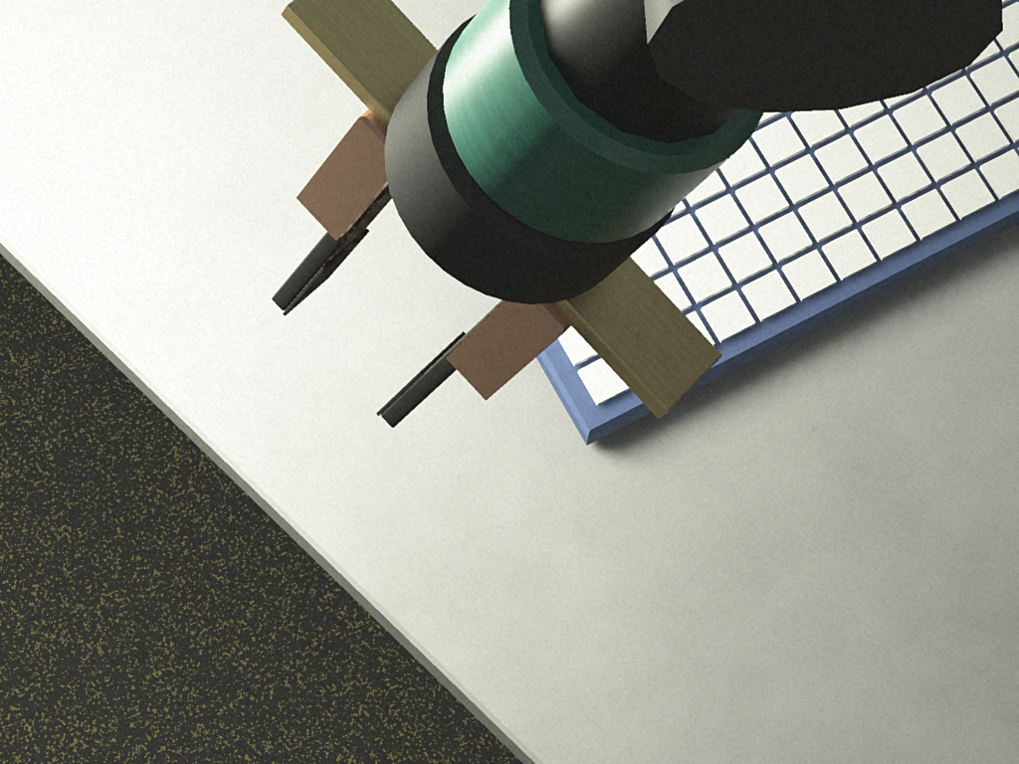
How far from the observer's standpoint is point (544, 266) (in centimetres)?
56.1

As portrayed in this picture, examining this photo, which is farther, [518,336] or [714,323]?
[714,323]

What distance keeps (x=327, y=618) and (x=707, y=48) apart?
1.458m

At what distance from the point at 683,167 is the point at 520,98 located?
38 mm

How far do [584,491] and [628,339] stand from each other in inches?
15.52

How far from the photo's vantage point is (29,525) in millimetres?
1906

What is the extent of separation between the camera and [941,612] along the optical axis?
0.970m

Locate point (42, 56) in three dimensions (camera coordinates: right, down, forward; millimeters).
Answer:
(-199, -139, 1044)

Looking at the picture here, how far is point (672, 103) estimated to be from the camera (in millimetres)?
505

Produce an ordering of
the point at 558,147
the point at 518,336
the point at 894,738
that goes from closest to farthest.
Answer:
the point at 558,147 → the point at 518,336 → the point at 894,738

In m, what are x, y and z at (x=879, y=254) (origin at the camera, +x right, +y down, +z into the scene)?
(0.151, -0.052, 1.000)

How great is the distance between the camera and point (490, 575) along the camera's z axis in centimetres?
97.2

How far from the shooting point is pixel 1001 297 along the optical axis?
39.88 inches

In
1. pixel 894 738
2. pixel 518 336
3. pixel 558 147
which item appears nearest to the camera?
pixel 558 147

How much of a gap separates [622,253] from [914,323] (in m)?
0.467

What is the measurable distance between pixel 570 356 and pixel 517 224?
1.415 ft

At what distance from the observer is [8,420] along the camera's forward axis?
1934 mm

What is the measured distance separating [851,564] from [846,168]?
0.540ft

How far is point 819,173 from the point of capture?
3.311 feet

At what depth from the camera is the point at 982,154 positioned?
3.323 ft

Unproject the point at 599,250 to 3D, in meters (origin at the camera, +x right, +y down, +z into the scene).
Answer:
(0.021, -0.030, 0.560)

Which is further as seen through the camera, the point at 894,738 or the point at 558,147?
the point at 894,738
